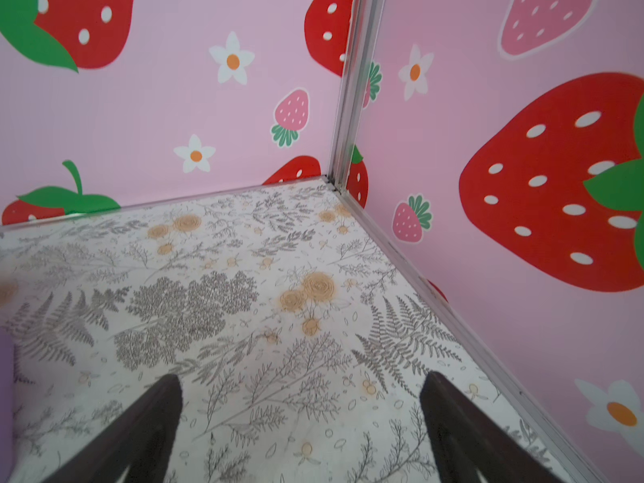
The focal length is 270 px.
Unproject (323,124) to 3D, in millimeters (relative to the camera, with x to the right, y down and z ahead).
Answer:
(0, -208, 510)

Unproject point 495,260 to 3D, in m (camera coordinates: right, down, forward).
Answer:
(0.202, 0.020, 0.335)

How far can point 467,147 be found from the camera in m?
0.33

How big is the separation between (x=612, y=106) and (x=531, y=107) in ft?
0.18

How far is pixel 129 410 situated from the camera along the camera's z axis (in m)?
0.07

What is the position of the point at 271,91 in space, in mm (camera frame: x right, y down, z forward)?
(-85, -228, 431)

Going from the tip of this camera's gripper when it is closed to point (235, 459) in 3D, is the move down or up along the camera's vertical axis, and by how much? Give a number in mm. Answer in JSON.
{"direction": "down", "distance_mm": 115}

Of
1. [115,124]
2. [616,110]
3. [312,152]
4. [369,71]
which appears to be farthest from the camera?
[312,152]

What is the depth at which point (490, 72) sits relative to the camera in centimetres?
29.3

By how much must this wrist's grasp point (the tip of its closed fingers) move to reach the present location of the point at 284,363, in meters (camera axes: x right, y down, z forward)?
(-0.031, 0.067, 0.181)

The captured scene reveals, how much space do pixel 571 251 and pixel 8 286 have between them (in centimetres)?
59.1

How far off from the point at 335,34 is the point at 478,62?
0.23m

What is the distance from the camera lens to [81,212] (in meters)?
0.40

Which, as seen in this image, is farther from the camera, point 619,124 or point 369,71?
point 369,71

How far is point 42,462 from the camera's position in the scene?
0.19m

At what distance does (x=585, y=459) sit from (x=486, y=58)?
1.281 ft

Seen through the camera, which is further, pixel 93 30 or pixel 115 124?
pixel 115 124

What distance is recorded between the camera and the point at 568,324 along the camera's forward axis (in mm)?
284

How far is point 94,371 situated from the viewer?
24.0 cm

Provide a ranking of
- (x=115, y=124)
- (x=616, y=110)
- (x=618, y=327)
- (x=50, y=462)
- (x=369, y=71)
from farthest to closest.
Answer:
(x=369, y=71) > (x=115, y=124) > (x=618, y=327) > (x=616, y=110) > (x=50, y=462)

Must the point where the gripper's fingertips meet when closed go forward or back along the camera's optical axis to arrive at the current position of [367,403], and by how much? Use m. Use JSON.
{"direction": "forward", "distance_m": 0.166}

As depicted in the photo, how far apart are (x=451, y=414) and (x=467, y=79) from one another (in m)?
0.34

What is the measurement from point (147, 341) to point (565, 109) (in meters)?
0.44

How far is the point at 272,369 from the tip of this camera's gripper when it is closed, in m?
0.19

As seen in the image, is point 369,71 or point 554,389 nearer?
point 554,389

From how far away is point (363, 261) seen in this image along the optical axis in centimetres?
39.2

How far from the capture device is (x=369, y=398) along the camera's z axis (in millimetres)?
265
